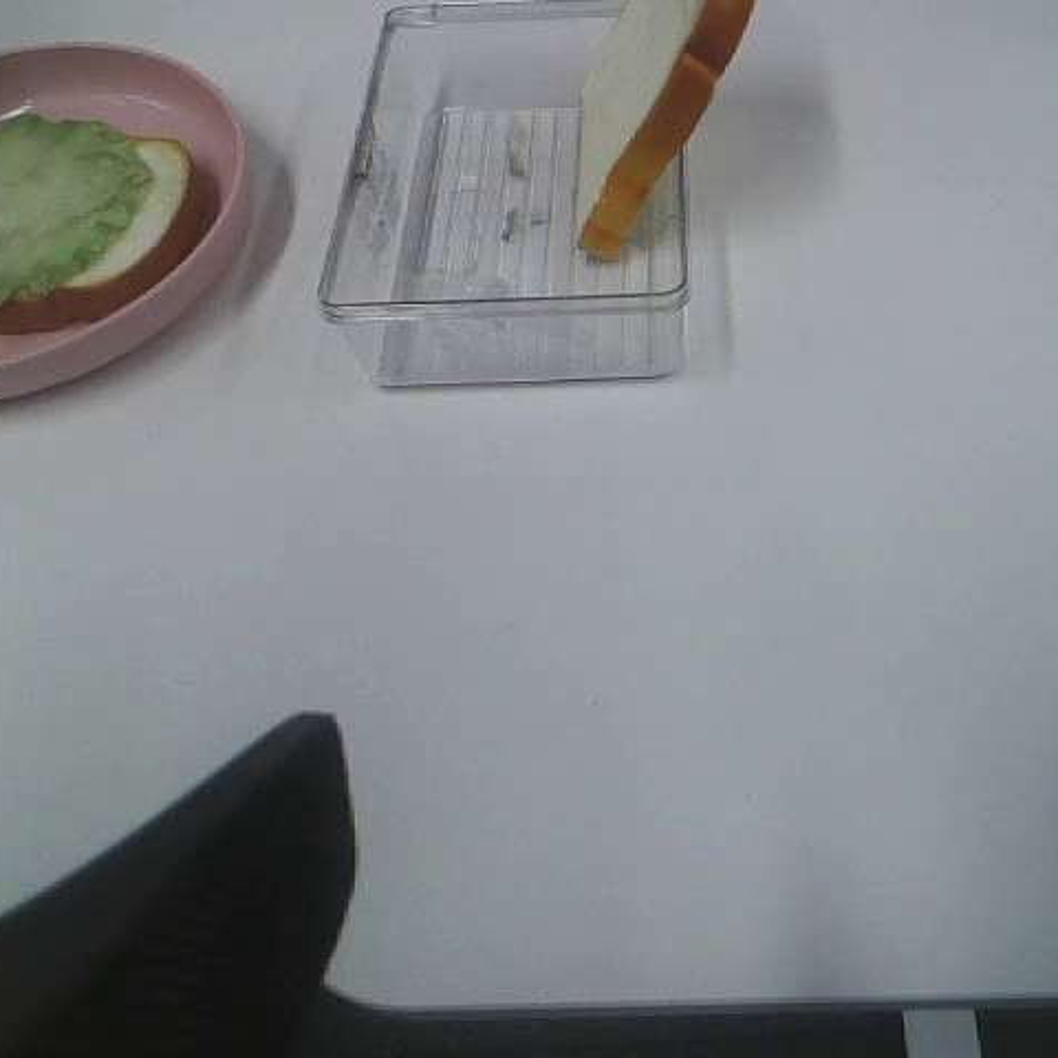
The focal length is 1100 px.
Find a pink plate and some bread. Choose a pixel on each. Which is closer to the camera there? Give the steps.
Pink plate: at (133, 89), depth: about 51.6 cm
Bread: at (164, 232), depth: about 45.0 cm
Comparison: 45.0 < 51.6
Answer: bread
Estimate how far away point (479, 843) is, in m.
0.331
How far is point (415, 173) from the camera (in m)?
0.501
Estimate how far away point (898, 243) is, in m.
0.471
